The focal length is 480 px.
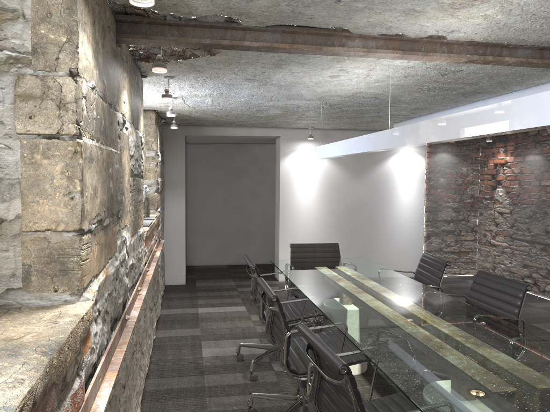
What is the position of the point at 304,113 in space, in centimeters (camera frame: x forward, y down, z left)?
(512, -100, -31)

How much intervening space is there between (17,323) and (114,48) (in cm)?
127

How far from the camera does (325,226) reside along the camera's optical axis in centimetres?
678

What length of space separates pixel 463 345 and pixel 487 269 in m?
3.80

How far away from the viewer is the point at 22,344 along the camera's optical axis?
3.49 feet

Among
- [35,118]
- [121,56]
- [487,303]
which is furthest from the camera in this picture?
[487,303]

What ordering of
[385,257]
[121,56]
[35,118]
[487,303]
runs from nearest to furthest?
[35,118], [121,56], [487,303], [385,257]

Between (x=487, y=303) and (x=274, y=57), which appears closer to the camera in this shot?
(x=274, y=57)

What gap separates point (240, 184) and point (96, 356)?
6.42 metres

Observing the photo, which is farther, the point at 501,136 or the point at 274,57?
the point at 501,136

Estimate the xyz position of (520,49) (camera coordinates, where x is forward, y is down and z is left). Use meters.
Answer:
(2.50, -0.82, -1.29)

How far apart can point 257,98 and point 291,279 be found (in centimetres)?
168

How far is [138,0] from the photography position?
58.3 inches

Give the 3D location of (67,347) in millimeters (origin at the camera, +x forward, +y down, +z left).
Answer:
(1122, 333, 488)

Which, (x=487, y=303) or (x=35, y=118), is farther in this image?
(x=487, y=303)

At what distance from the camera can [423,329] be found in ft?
7.73

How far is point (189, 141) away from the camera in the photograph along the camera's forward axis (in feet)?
24.6

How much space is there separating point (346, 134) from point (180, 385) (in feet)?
14.6

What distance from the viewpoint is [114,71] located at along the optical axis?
203cm

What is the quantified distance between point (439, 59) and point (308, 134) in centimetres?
425

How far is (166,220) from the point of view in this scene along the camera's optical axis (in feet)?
20.9

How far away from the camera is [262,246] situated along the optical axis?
8015 millimetres

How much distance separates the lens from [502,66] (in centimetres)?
295
